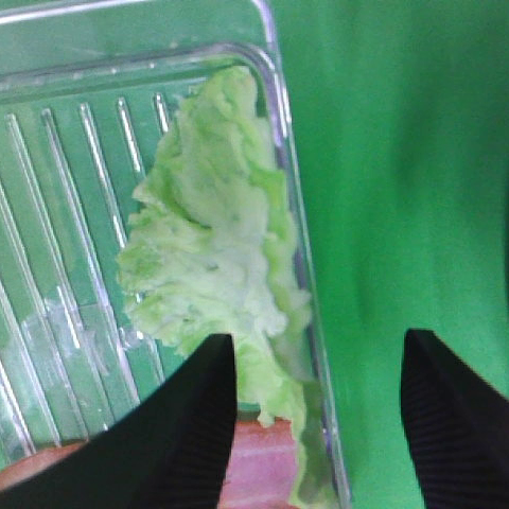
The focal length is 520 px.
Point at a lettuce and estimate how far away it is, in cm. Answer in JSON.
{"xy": [206, 259], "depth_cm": 16.7}
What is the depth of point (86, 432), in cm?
19.0
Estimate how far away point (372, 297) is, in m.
0.172
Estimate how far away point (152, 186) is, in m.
0.157
